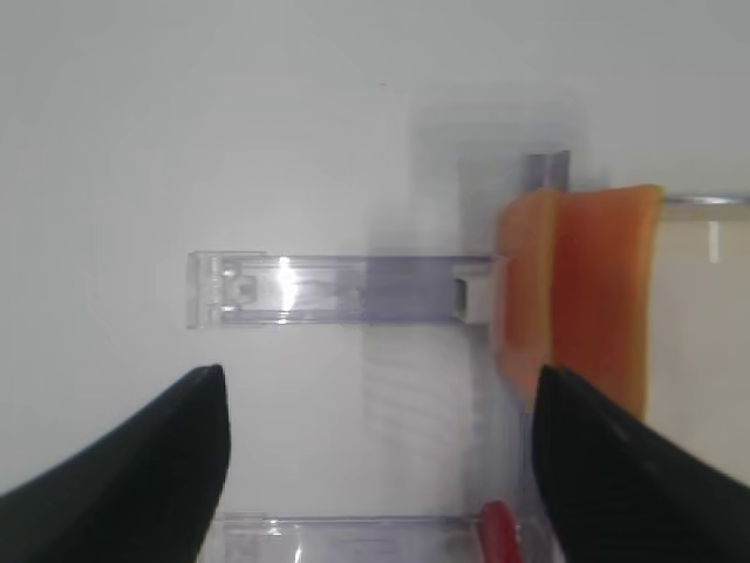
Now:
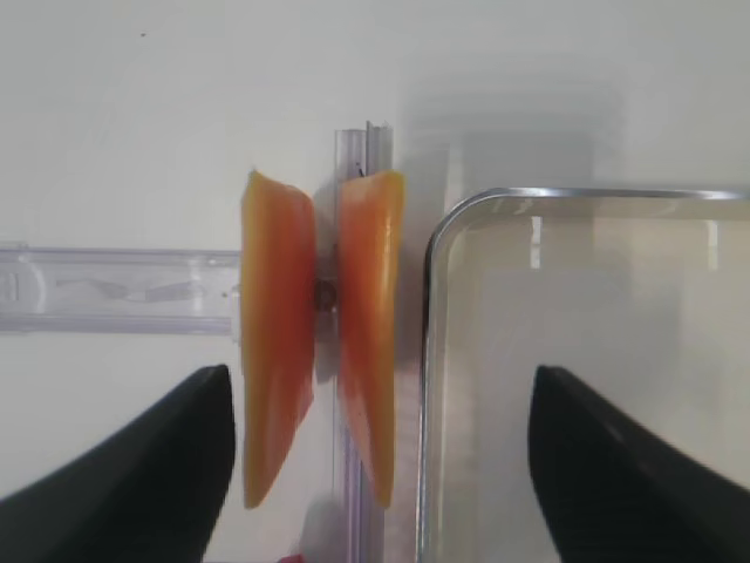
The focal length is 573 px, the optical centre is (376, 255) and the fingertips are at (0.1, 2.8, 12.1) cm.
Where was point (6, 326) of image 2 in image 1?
[245, 322]
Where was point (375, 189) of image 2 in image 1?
[629, 197]
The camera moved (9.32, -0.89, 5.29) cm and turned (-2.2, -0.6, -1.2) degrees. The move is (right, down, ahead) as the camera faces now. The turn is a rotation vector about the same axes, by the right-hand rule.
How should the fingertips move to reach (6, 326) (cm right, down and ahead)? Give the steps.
Same point in image 1: (245, 322)
Lens distortion: small
With the camera's turn undone = (245, 322) rotated by (2.2, 0.6, 1.2) degrees = (251, 297)
Shift in x = 251 - 6 = 245 px
Pixels from centre = 251 - 376 = -125 px
Depth = (focal length · move right - pixels from centre · move ahead) / shift = (573 · 9.32 - (-125) · 5.29) / 245 = (5340.36 - (-661.25)) / 245 = 6001.61 / 245 = 24.5 cm
Right of the camera = (x - centre x) · depth / focal length = (6 - 376) · 24.5 / 573 = -15.8 cm
Down from the camera = (y - centre y) · depth / focal length = (326 - 255) · 24.5 / 573 = 3.0 cm
Offset = (right, down, depth) - fingertips = (-15.8, 3.0, 24.5) - (0.1, 2.8, 12.1) = (-15.9, 0.2, 12.4) cm
Between the fingers? no
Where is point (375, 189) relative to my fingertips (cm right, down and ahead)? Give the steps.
Same point in image 1: (629, 197)
Lens distortion: small
With the camera's turn undone = (629, 197) rotated by (2.2, 0.6, 1.2) degrees = (639, 180)
Shift in x = 639 - 375 = 264 px
Pixels from centre = 639 - 376 = 263 px
Depth = (focal length · move right - pixels from centre · move ahead) / shift = (573 · 9.32 - 263 · 5.29) / 264 = (5340.36 - 1391.27) / 264 = 3949.09 / 264 = 15.0 cm
Right of the camera = (x - centre x) · depth / focal length = (375 - 376) · 15.0 / 573 = 0.0 cm
Down from the camera = (y - centre y) · depth / focal length = (189 - 255) · 15.0 / 573 = -1.7 cm
Offset = (right, down, depth) - fingertips = (0.0, -1.7, 15.0) - (0.1, 2.8, 12.1) = (-0.1, -4.5, 2.9) cm
Between the fingers? no
